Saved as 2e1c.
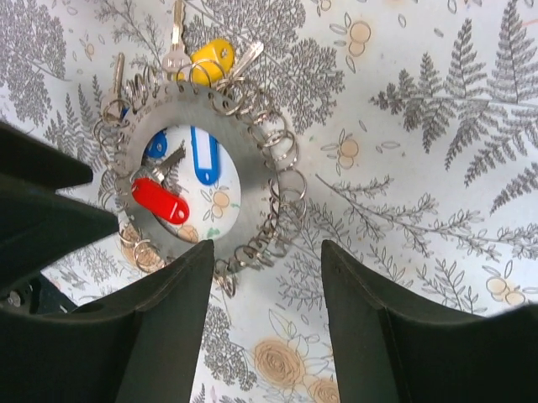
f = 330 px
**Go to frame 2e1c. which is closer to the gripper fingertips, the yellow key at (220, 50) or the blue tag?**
the blue tag

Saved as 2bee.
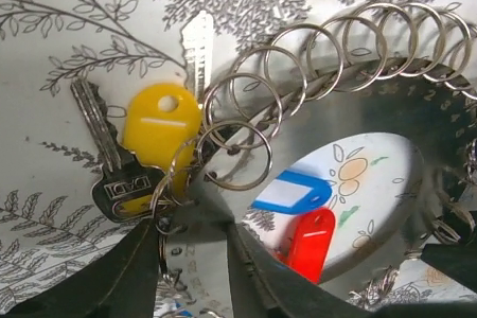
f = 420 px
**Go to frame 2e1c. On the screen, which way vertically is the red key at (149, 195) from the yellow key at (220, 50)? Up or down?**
down

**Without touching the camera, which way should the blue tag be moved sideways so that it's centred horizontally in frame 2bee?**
left

